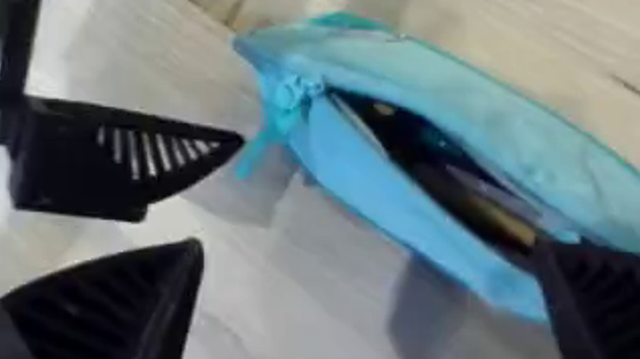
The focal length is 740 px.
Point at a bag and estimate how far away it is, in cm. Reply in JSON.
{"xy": [437, 152], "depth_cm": 34.7}
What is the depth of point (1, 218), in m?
0.479
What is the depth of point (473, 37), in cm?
38.0
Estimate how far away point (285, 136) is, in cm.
37.8
